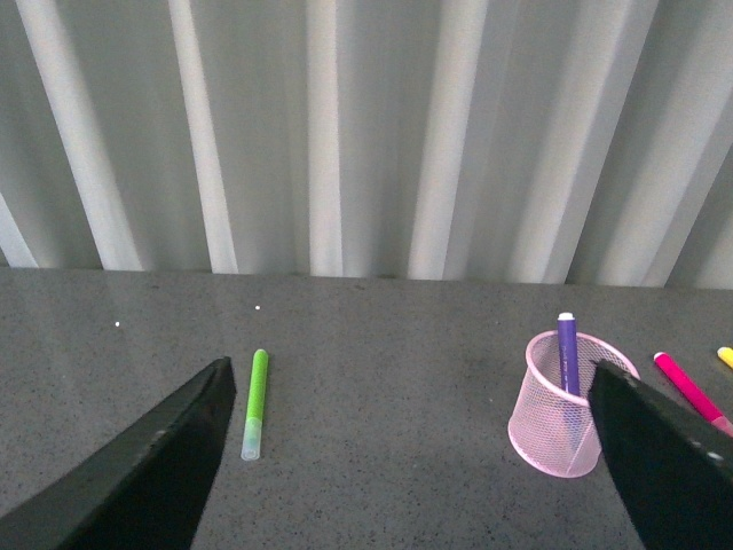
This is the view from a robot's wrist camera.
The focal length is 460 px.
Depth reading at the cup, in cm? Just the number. 36.0
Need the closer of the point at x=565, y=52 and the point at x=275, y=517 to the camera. point at x=275, y=517
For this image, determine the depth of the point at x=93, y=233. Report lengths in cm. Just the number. 63.9
